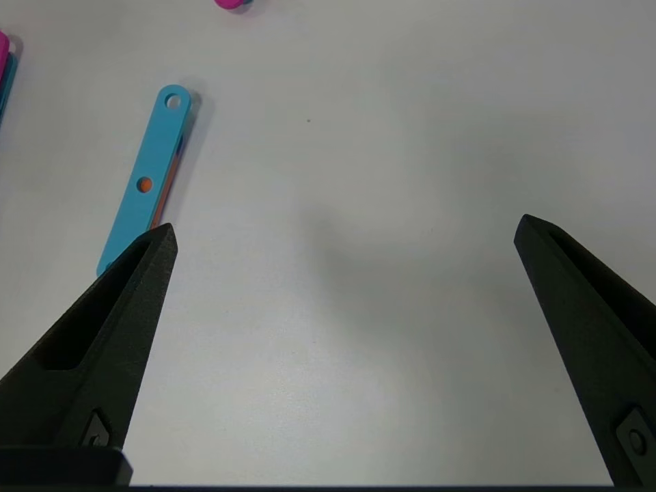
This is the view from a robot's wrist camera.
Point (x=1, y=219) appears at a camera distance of 0.262m.
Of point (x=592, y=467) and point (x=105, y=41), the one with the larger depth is point (x=105, y=41).
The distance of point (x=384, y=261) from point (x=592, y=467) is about 0.139m.
